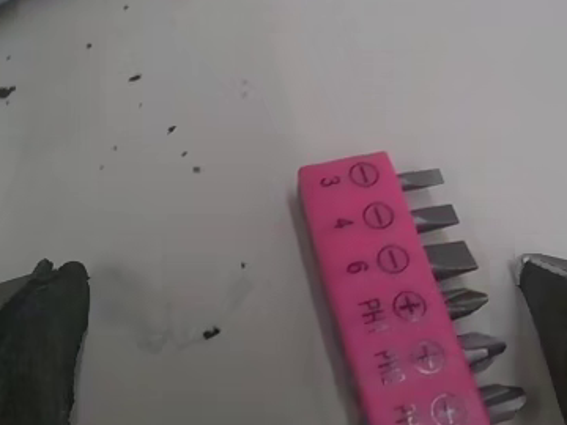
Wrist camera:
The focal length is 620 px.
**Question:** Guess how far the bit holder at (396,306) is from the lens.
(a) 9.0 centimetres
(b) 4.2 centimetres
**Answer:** (a)

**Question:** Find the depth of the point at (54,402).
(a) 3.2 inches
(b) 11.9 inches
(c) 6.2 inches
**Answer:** (a)

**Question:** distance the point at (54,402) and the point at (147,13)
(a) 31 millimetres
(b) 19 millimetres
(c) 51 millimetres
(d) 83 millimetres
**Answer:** (d)

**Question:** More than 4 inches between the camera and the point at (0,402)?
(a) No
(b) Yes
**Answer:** (a)

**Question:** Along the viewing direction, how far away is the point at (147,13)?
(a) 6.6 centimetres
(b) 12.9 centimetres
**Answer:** (b)

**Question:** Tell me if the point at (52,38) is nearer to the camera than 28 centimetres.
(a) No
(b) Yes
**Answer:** (b)

